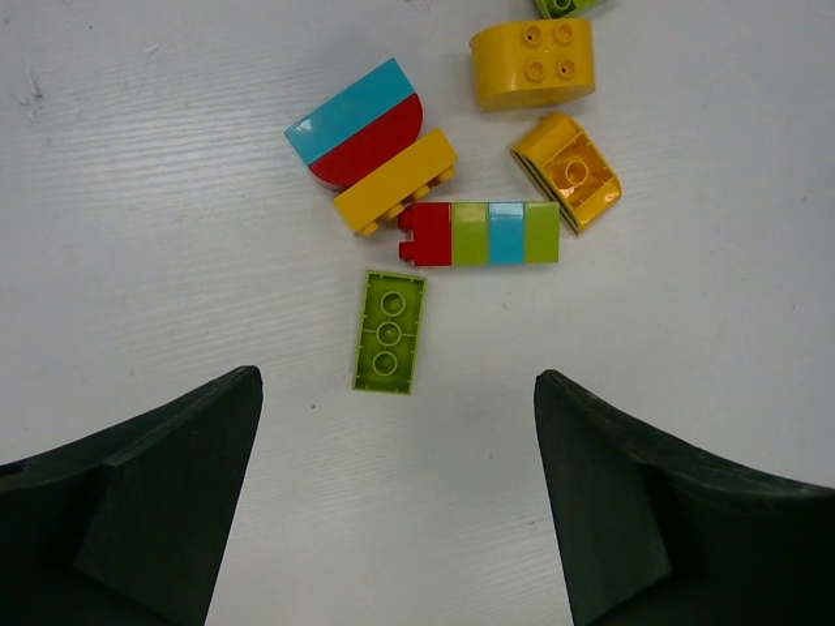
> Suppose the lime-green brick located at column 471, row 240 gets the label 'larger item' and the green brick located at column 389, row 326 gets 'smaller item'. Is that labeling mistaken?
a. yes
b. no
a
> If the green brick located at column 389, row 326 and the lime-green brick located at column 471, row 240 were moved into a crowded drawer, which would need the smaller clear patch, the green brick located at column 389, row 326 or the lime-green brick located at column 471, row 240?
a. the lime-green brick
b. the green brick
a
